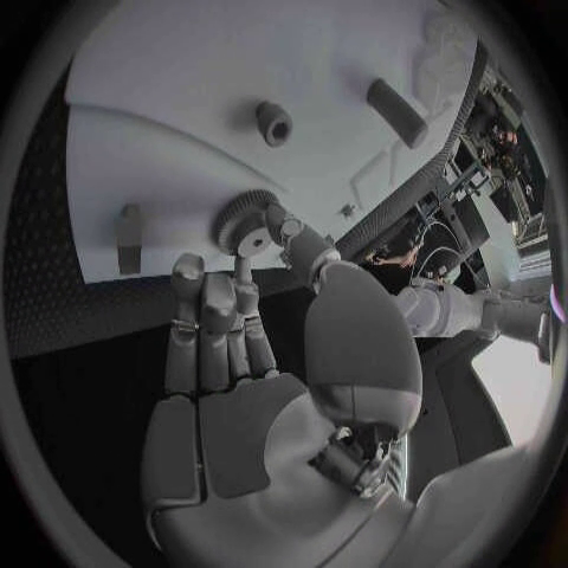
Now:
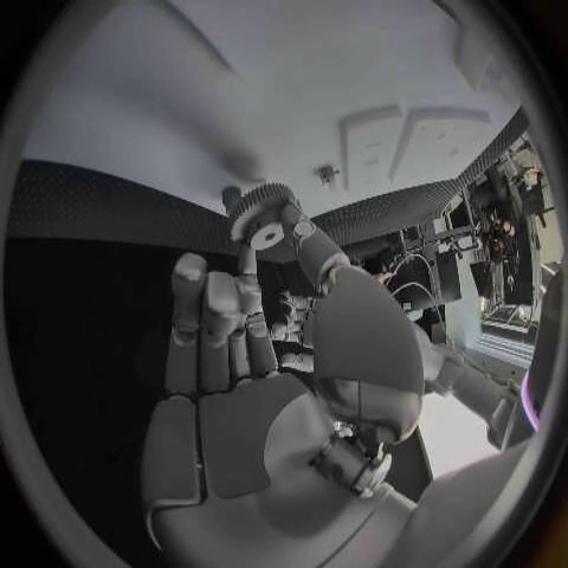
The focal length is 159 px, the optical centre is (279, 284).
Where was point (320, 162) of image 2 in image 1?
[340, 206]
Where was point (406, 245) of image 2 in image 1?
[424, 212]
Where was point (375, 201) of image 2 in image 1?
[385, 202]
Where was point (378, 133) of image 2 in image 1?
[374, 172]
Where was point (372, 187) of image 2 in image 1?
[379, 198]
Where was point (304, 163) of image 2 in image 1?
[331, 213]
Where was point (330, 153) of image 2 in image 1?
[345, 197]
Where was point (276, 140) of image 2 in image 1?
[313, 210]
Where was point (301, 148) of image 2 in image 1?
[328, 206]
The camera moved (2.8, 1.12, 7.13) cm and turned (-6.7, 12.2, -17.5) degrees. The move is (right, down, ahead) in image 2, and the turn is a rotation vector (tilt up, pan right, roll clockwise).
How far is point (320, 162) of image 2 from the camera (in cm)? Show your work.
In image 1: (340, 206)
Lens distortion: too large to triangulate
Estimated depth ≈ 14.3 cm
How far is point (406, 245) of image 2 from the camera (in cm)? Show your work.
In image 1: (424, 212)
Lens distortion: too large to triangulate
Estimated depth ≈ 97.9 cm
